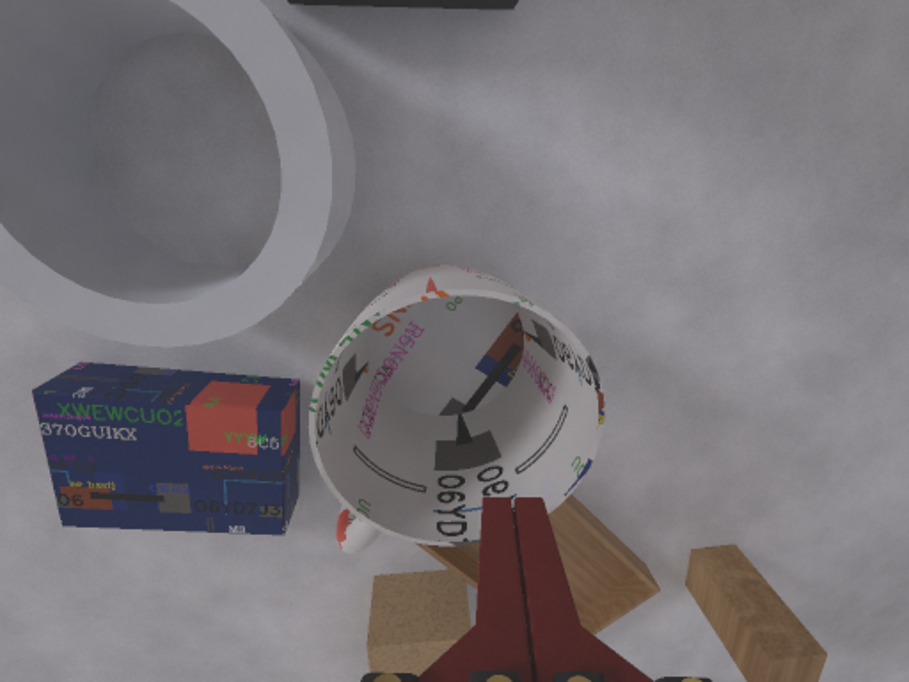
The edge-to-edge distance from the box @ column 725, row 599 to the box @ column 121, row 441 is 207 millimeters.
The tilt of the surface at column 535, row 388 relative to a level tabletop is 82 degrees.
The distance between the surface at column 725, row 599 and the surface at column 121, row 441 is 271 millimeters.
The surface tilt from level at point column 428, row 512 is 86 degrees.
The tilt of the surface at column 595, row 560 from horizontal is 0 degrees.
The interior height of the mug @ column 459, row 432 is 65 millimeters.
